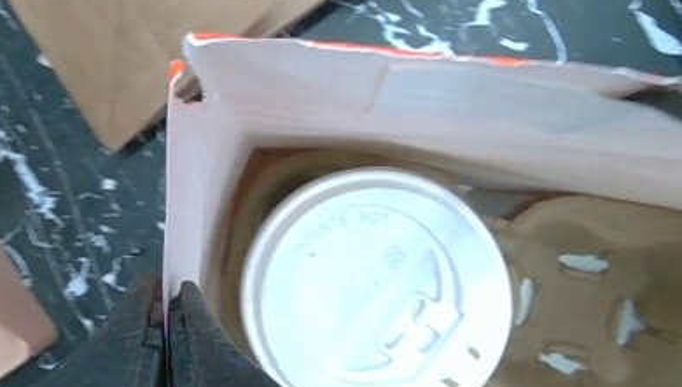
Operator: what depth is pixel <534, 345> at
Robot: ~10.4 inches
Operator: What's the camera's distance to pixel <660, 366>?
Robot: ~10.3 inches
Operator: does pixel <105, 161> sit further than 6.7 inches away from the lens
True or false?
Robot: true
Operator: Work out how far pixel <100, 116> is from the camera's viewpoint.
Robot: ~13.7 inches
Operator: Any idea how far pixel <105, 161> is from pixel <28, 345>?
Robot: ~4.0 inches
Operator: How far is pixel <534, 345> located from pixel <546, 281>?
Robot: ~0.9 inches
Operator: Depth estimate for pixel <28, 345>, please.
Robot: ~13.5 inches
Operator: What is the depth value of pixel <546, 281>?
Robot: ~10.3 inches
